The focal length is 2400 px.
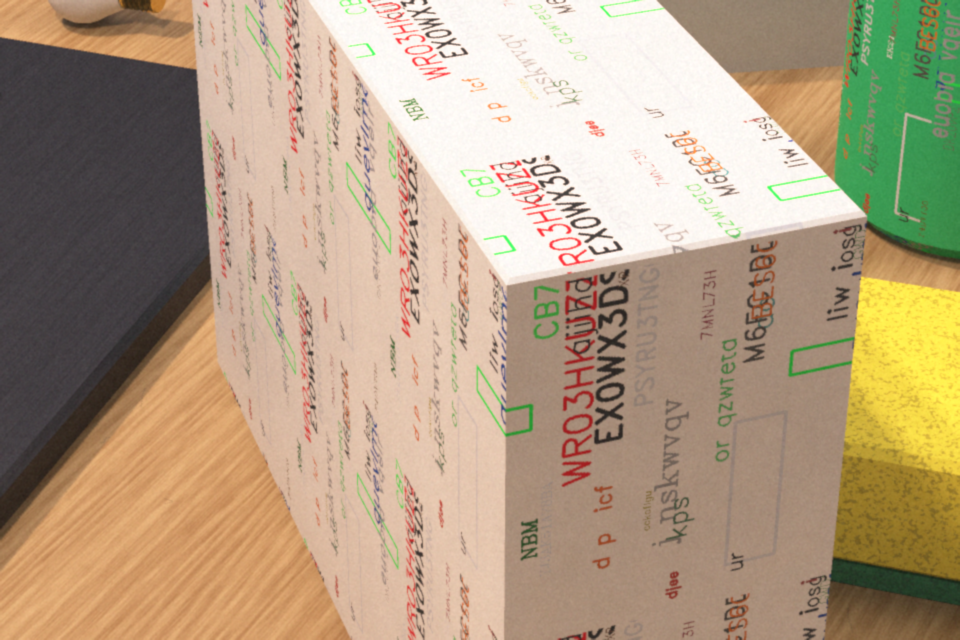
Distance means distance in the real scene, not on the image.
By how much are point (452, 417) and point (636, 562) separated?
3.9cm

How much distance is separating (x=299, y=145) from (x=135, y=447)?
5.06 inches

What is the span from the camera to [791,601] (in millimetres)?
421

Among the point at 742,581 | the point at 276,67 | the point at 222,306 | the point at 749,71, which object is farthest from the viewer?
the point at 749,71

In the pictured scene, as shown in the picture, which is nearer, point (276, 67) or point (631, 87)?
point (631, 87)

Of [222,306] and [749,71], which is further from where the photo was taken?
[749,71]

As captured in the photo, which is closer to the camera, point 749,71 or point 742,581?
point 742,581

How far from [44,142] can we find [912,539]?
11.27 inches

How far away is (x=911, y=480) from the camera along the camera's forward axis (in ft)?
1.681

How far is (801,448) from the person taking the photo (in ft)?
1.320

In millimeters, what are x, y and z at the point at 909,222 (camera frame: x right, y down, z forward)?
(115, -26, 644)

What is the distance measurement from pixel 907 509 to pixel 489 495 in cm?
15.3

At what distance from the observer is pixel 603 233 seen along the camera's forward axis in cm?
37.5

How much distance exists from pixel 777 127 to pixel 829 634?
0.155m

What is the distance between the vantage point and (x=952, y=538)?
1.697ft

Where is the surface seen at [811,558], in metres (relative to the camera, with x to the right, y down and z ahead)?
(0.058, 0.041, 0.417)

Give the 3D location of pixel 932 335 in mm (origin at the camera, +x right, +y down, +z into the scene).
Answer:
(104, 4, 550)

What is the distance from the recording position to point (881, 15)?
2.048ft

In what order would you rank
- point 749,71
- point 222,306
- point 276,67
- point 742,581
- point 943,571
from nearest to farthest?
point 742,581, point 276,67, point 943,571, point 222,306, point 749,71

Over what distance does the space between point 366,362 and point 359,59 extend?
0.206ft

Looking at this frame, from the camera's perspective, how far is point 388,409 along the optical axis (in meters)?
0.448

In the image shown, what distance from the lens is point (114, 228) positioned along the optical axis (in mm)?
640

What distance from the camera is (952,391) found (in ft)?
1.741
